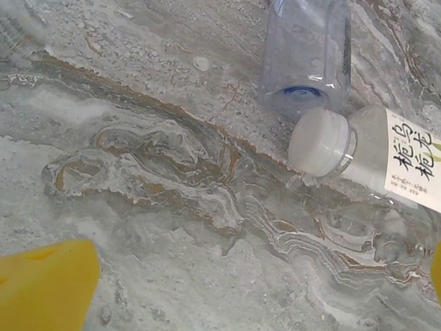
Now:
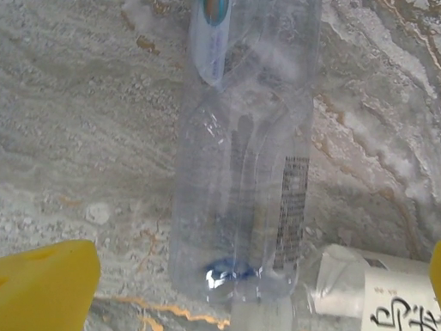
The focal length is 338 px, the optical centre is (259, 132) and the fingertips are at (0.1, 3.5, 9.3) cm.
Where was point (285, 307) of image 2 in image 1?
[342, 118]
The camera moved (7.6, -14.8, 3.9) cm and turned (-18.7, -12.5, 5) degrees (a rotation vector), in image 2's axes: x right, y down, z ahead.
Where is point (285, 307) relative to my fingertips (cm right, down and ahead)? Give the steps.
Match in image 1: (342, 118)
Lens distortion: small
Without the rotation = (342, 118) rotated by (18.7, 12.5, -5) degrees = (430, -17)
Shift in y = -17 − 307 = -324 px
Pixels from centre = -17 − 132 = -149 px
Depth = (focal length × move down − pixels from centre × move ahead) / shift = (338 × (-14.8) − (-149) × 3.9) / (-324) = (-5002.4 − (-581.1)) / (-324) = -4421.3 / (-324) = 13.6 cm
Right of the camera = (x − centre x) × depth / focal length = (285 − 259) × 13.6 / 338 = 1.0 cm
Down from the camera = (y − centre y) × depth / focal length = (307 − 132) × 13.6 / 338 = 7.0 cm
From the fingertips = (right, down, depth) − fingertips = (1.0, 7.0, 13.6) − (0.1, 3.5, 9.3) = (0.9, 3.5, 4.3) cm
If I closed now, would that point be between the fingertips? no
